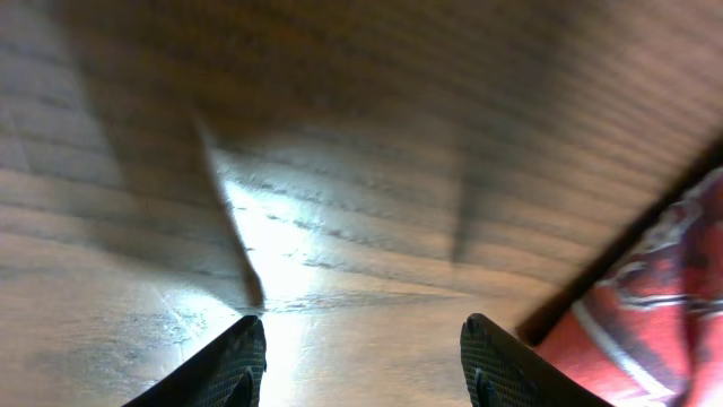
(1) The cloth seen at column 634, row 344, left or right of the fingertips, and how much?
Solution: From here, 0.090 m right.
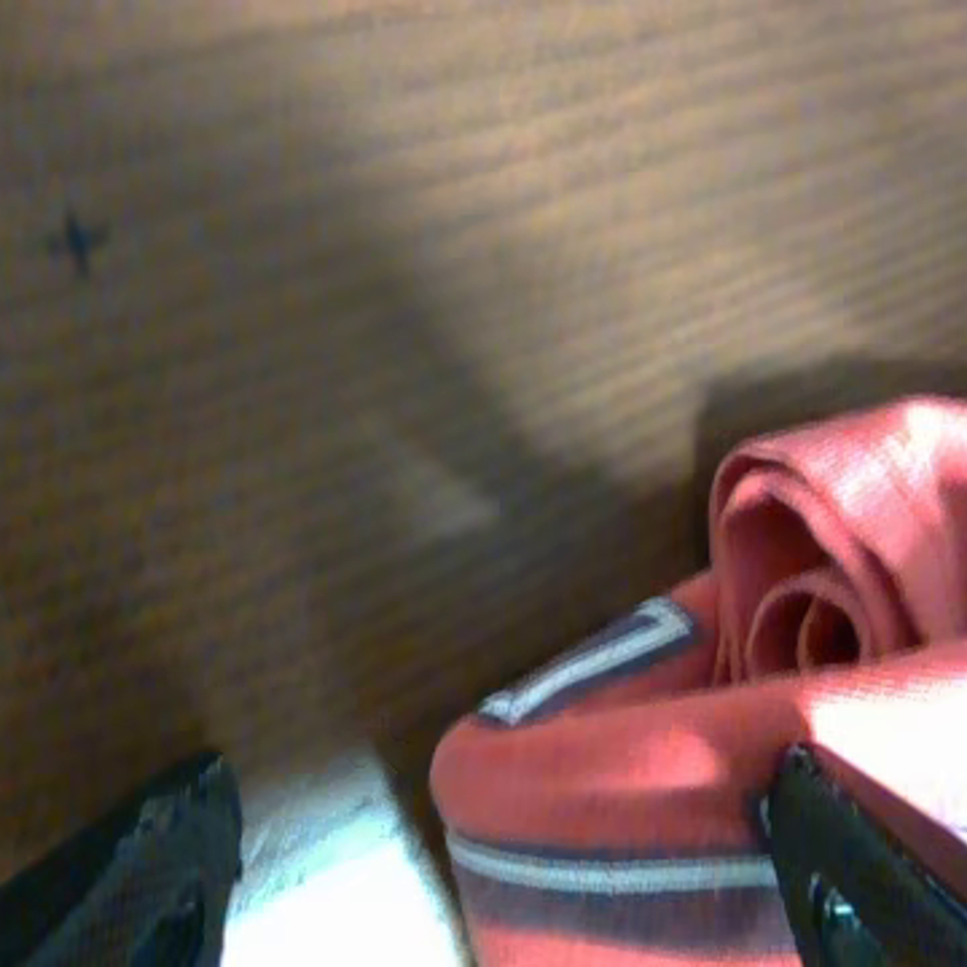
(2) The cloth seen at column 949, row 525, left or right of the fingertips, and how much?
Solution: From here, 0.057 m right.
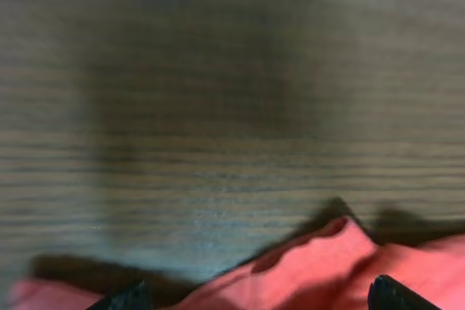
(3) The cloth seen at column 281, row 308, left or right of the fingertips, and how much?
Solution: From here, 0.011 m right.
